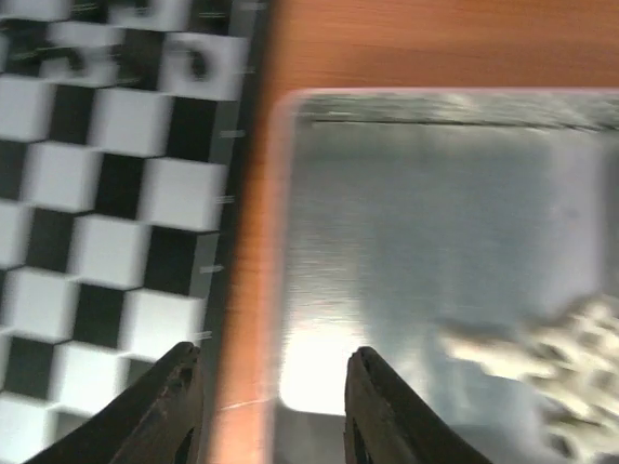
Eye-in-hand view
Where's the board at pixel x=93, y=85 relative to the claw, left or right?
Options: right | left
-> left
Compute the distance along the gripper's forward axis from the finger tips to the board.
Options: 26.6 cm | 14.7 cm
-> 14.7 cm
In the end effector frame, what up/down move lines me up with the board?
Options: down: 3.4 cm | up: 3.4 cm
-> up: 3.4 cm
